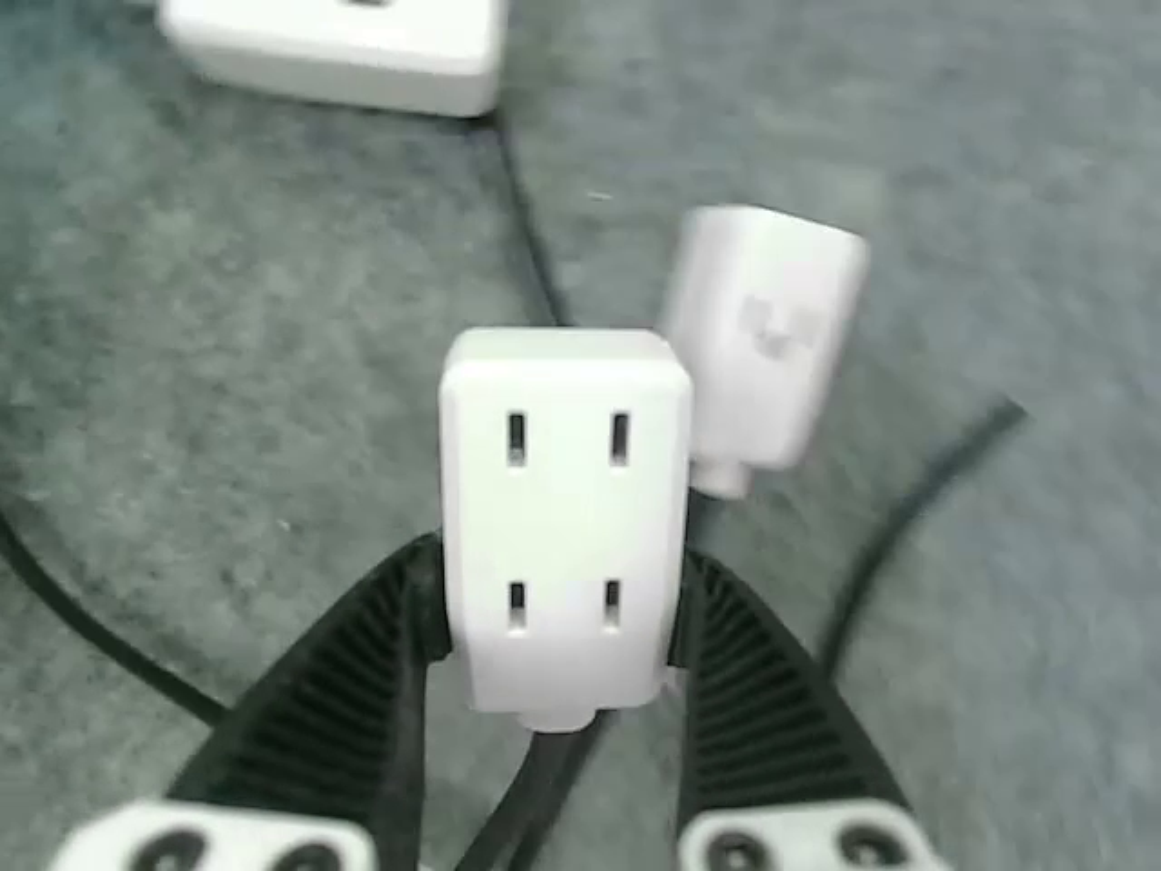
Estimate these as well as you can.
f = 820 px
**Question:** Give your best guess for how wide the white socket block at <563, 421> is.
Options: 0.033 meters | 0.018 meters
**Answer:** 0.033 meters

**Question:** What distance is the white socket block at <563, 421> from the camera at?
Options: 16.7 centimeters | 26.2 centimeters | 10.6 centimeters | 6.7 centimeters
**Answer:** 10.6 centimeters

